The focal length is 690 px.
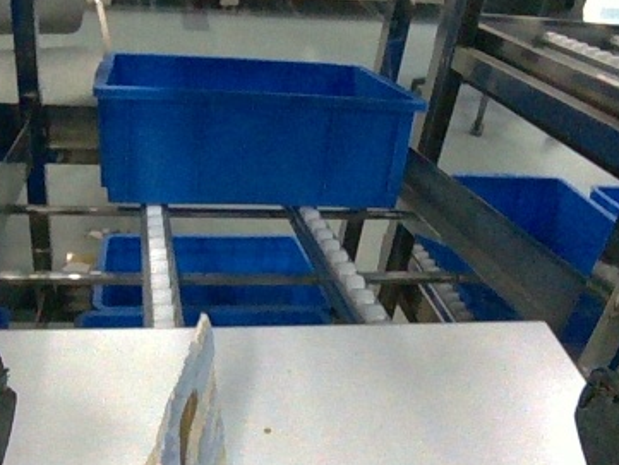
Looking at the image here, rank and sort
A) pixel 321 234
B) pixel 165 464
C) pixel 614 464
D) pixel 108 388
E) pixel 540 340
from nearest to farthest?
pixel 614 464
pixel 165 464
pixel 108 388
pixel 540 340
pixel 321 234

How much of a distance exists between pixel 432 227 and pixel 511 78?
0.821 ft

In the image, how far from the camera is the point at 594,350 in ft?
2.369

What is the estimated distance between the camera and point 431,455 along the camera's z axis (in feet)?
1.690

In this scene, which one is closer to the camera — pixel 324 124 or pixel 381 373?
pixel 381 373

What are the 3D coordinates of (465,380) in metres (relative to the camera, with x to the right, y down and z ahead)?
(0.128, 0.123, 0.592)

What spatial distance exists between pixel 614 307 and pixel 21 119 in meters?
0.950

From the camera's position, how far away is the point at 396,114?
3.372 feet

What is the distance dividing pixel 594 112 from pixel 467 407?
48.9cm

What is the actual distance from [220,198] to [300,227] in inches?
4.98

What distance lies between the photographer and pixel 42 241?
1.320 metres

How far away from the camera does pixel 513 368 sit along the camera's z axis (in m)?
0.618

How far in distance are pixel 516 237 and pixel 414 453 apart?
0.445 m

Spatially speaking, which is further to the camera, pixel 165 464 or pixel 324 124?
pixel 324 124

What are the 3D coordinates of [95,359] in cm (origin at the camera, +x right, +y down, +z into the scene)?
(-17.1, 10.1, 53.6)

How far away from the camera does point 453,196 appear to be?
41.25 inches

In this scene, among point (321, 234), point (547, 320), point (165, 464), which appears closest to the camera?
point (165, 464)

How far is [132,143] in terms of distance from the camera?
37.02 inches

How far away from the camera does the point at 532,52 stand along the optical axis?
3.525 ft

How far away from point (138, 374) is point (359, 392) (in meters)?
0.175

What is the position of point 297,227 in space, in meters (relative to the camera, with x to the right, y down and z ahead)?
(-0.019, -0.008, 1.026)

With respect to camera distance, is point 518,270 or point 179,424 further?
point 518,270

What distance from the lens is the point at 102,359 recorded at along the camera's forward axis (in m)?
0.537
